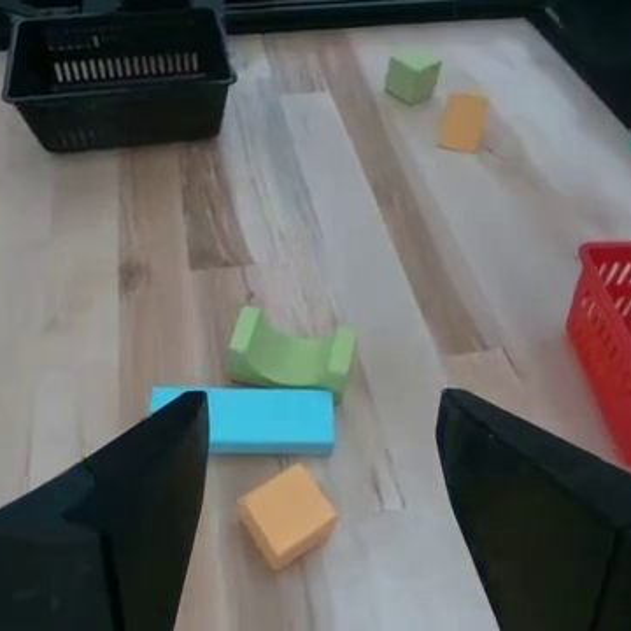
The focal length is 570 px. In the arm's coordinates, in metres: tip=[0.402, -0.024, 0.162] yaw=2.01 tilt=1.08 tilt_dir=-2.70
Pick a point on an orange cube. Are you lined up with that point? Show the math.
Orange cube: at (288, 514)
Going straight down, the gripper lands at: (299, 626)
Error right in the picture: about -0.004 m
Error up in the picture: about 0.034 m
Picture right, in the arm's axes = (cos(yaw), sin(yaw)) = (cos(2.01), sin(2.01)) = (-0.425, 0.905)
Picture up, in the arm's axes = (-sin(yaw), cos(yaw)) = (-0.905, -0.425)
Move = error right * picture right + error up * picture up = -0.004 * (-0.425, 0.905) + 0.034 * (-0.905, -0.425) = (-0.029, -0.018) m
Goal = tip + move = (0.402, -0.024) + (-0.029, -0.018) = (0.373, -0.042) m
Distance to move = sqrt((-0.029)^2 + (-0.018)^2) = 0.034 m
Lined up (within 0.02 m)? 0.034 >= 0.02, so no
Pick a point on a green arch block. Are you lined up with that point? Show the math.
Green arch block: at (291, 351)
Going straight down, the gripper lands at: (299, 626)
Error right in the picture: about -0.001 m
Error up in the picture: about 0.131 m
Picture right, in the arm's axes = (cos(yaw), sin(yaw)) = (cos(2.01), sin(2.01)) = (-0.425, 0.905)
Picture up, in the arm's axes = (-sin(yaw), cos(yaw)) = (-0.905, -0.425)
Move = error right * picture right + error up * picture up = -0.001 * (-0.425, 0.905) + 0.131 * (-0.905, -0.425) = (-0.118, -0.057) m
Goal = tip + move = (0.402, -0.024) + (-0.118, -0.057) = (0.284, -0.081) m
Distance to move = sqrt((-0.118)^2 + (-0.057)^2) = 0.131 m
Lined up (within 0.02 m)? 0.131 >= 0.02, so no
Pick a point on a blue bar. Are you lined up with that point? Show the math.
Blue bar: at (242, 421)
Going straight down, the gripper lands at: (299, 626)
Error right in the picture: about -0.025 m
Error up in the picture: about 0.083 m
Picture right, in the arm's axes = (cos(yaw), sin(yaw)) = (cos(2.01), sin(2.01)) = (-0.425, 0.905)
Picture up, in the arm's axes = (-sin(yaw), cos(yaw)) = (-0.905, -0.425)
Move = error right * picture right + error up * picture up = -0.025 * (-0.425, 0.905) + 0.083 * (-0.905, -0.425) = (-0.064, -0.058) m
Goal = tip + move = (0.402, -0.024) + (-0.064, -0.058) = (0.338, -0.082) m
Distance to move = sqrt((-0.064)^2 + (-0.058)^2) = 0.086 m
Lined up (within 0.02 m)? 0.086 >= 0.02, so no
